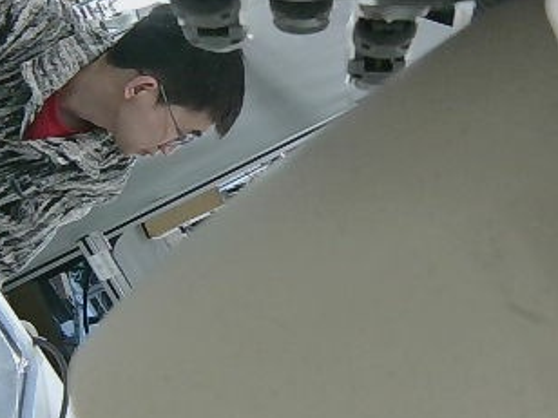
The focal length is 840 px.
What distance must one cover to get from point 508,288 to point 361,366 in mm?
21

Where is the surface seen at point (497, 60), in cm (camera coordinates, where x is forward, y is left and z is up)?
(10.5, -2.8, 1.9)

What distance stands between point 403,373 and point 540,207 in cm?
2.7

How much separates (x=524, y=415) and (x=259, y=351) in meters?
0.035

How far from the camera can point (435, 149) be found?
0.347 ft

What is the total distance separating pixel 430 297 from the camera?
105 millimetres

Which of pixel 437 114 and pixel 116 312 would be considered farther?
pixel 116 312

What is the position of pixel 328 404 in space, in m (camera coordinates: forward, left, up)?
(0.111, -0.007, -0.026)

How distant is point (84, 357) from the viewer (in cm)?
12.9

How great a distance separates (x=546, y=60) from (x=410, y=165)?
2.1 cm

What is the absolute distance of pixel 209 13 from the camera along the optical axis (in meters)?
0.141

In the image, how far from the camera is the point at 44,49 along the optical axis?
129.1 cm

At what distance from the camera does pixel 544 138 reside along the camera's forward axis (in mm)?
101

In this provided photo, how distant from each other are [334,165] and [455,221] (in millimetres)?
19

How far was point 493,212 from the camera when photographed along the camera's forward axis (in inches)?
4.03

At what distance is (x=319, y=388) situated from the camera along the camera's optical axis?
0.364 ft

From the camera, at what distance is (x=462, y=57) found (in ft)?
0.355

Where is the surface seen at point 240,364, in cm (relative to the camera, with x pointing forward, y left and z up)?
(11.5, 0.5, -2.1)
